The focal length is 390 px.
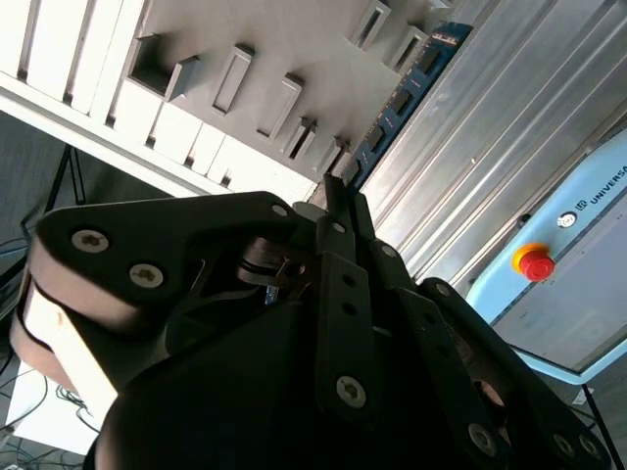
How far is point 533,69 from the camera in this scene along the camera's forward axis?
0.33 metres

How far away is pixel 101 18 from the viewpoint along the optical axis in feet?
1.04

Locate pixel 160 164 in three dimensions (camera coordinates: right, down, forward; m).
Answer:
(-0.150, -0.066, 0.381)

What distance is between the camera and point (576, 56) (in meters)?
0.33

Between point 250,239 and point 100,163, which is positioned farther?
point 100,163

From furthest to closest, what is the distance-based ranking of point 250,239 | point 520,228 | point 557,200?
1. point 520,228
2. point 557,200
3. point 250,239

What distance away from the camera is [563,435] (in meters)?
0.09

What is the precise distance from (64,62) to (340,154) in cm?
25.4

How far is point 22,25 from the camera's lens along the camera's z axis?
0.32 m

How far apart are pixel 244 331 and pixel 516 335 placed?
45.0cm

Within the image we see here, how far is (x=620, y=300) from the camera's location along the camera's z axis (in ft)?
1.40

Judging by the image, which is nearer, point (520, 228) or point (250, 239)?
point (250, 239)

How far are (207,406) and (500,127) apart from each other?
0.37m

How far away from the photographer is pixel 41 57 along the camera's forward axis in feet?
1.09

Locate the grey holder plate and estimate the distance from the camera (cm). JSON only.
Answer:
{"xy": [256, 40], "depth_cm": 31.6}

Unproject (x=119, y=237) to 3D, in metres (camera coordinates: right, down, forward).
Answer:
(-0.040, 0.001, 0.081)

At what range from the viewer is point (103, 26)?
31.9 centimetres

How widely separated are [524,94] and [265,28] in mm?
232
